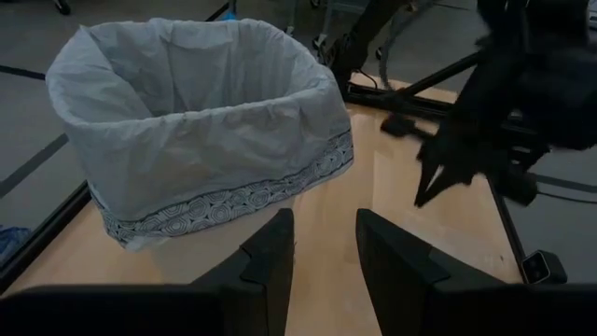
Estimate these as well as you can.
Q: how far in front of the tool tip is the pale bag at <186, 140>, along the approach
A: About 121 millimeters
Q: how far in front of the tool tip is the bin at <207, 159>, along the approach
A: About 133 millimeters
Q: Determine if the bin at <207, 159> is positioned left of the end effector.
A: Yes
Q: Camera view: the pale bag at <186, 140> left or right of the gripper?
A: Left
